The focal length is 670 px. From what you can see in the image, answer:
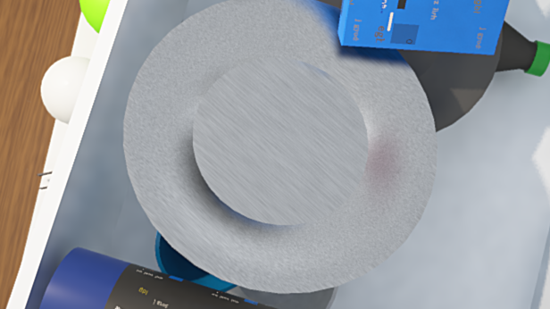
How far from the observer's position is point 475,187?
0.612 meters

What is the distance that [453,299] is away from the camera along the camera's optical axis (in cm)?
59.9

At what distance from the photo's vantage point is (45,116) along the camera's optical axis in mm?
1259

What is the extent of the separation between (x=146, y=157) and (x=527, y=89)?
367mm

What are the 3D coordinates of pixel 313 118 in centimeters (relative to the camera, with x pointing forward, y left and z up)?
(49.5, -2.9, 2.7)

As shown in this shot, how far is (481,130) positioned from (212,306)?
1.049ft

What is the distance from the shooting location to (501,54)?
0.579 metres

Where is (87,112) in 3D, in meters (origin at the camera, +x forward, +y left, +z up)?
(0.456, 0.130, 0.029)

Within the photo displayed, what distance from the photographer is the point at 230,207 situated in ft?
1.525

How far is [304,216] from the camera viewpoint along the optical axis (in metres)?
0.470

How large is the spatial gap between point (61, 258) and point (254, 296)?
0.185 metres

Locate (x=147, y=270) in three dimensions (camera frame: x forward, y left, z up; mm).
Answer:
(456, 88, -80)

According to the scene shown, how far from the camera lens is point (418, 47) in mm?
493

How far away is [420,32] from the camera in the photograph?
0.486m

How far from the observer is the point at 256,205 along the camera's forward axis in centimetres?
46.8
